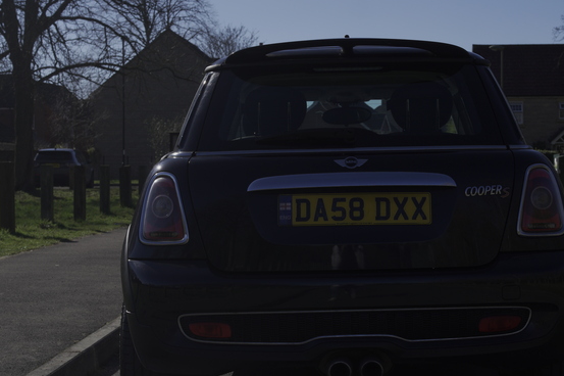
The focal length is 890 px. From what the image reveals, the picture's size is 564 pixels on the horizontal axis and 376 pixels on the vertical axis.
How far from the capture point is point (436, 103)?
3920mm

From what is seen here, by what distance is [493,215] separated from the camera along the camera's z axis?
3524 mm

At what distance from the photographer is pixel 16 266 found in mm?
9997

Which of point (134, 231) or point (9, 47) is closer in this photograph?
point (134, 231)

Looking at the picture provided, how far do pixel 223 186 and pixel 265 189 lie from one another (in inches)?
7.1

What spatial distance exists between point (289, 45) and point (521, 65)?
64.2m

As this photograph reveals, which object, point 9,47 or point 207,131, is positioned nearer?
point 207,131

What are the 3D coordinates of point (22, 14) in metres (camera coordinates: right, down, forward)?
(-7.17, -4.79, 25.16)

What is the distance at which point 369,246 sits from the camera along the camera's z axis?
347 centimetres

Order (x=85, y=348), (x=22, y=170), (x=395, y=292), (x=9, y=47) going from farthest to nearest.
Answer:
(x=22, y=170), (x=9, y=47), (x=85, y=348), (x=395, y=292)

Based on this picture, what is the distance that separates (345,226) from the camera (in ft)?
11.5

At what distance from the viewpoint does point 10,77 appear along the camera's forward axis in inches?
1000

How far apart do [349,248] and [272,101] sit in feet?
2.93

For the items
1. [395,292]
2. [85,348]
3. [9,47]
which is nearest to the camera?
[395,292]

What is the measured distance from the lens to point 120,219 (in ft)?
62.8

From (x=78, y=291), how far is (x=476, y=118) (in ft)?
16.5

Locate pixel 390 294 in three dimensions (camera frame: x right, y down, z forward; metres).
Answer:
(0.41, 0.41, 3.41)

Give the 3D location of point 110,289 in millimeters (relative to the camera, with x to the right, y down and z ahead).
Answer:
(-1521, 903, 8047)

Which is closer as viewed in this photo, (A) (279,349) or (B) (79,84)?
(A) (279,349)

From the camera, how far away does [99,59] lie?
25.6 meters

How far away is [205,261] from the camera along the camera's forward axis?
355 centimetres

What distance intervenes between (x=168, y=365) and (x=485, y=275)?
51.5 inches

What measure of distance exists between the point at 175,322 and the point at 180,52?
26283 mm
